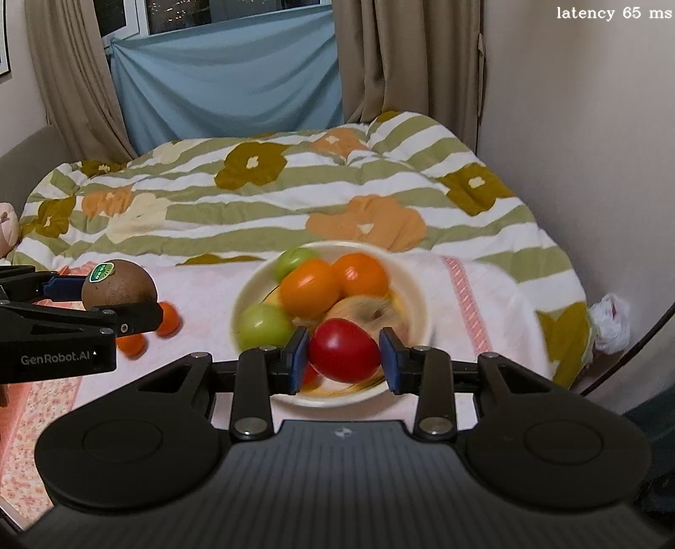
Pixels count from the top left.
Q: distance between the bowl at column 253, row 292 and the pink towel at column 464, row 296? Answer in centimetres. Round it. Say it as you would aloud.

twenty-four centimetres

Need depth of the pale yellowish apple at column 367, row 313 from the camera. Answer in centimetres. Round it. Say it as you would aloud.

twenty-five centimetres

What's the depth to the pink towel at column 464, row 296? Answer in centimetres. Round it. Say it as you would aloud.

thirty-four centimetres

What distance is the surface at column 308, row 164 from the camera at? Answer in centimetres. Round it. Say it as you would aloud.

eighty-eight centimetres

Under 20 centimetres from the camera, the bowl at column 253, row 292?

no

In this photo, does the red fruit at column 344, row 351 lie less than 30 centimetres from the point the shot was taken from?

yes

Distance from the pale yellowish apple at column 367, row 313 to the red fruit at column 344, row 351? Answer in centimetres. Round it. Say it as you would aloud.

twelve centimetres

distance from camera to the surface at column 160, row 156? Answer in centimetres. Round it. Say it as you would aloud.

one hundred fifteen centimetres

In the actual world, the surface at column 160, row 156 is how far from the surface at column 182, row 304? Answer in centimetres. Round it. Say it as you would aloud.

one hundred eleven centimetres

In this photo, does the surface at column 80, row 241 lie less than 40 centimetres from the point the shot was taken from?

no

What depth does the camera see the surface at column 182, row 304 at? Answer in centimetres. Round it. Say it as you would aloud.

thirty-five centimetres

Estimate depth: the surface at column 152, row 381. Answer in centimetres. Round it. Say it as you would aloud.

seven centimetres

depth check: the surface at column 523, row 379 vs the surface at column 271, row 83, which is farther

the surface at column 271, row 83

